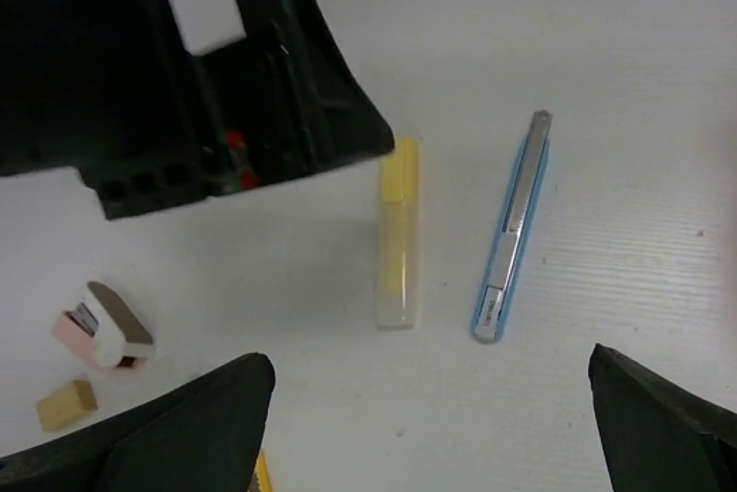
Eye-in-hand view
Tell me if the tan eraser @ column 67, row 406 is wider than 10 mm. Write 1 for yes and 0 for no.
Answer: 1
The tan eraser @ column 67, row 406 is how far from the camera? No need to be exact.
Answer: 14 in
